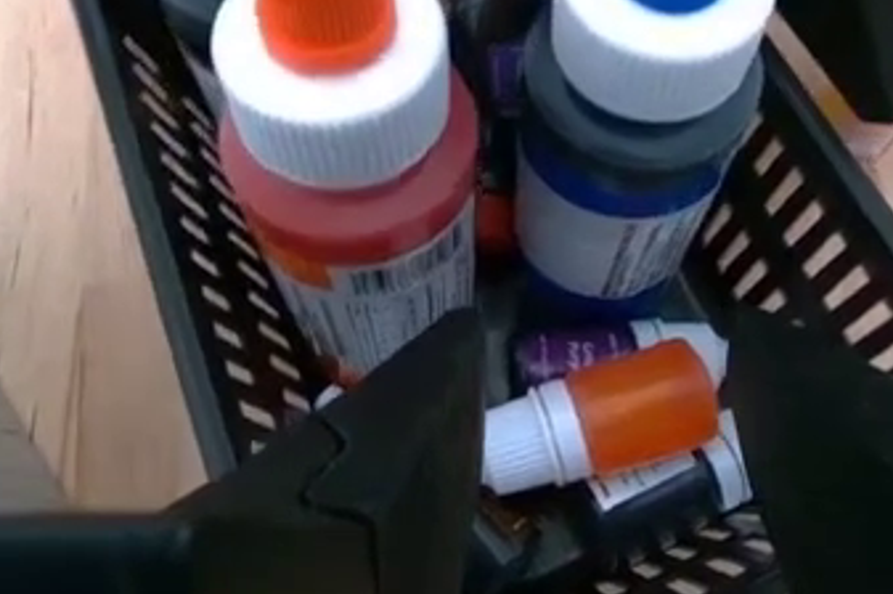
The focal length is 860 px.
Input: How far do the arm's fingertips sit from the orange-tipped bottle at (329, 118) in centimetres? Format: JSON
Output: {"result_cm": 4.6}
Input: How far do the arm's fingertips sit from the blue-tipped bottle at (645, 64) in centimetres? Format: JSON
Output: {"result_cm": 3.6}
